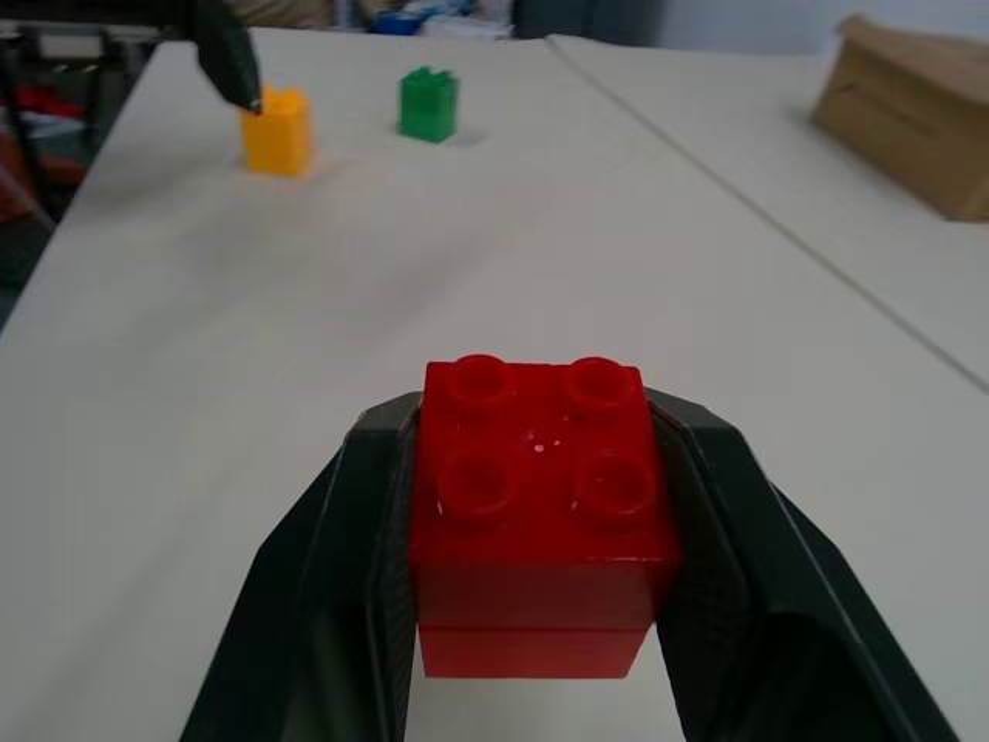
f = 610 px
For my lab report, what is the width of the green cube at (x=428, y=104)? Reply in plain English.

The real-world width of the green cube at (x=428, y=104) is close to 4.1 centimetres.

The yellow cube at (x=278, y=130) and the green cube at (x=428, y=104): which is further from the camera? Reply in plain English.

Of the pair the yellow cube at (x=278, y=130) and the green cube at (x=428, y=104), the one farther out is the green cube.

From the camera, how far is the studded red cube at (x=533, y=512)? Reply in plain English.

Relative to the camera, the studded red cube at (x=533, y=512) sits at a depth of 7.2 centimetres.

